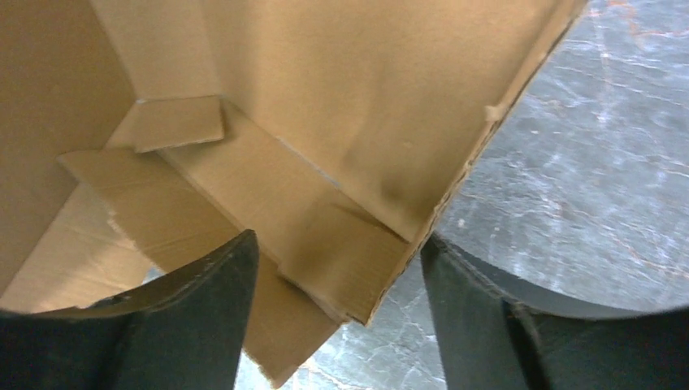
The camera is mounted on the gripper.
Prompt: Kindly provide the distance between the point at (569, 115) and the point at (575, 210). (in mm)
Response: roughly 60 millimeters

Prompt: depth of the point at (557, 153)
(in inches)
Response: roughly 8 inches

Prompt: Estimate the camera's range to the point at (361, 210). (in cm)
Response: roughly 21 centimeters

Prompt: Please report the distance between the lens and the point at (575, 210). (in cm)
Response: roughly 20 centimeters

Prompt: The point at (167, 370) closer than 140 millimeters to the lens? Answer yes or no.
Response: yes

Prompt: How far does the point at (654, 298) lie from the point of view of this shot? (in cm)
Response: roughly 18 centimeters

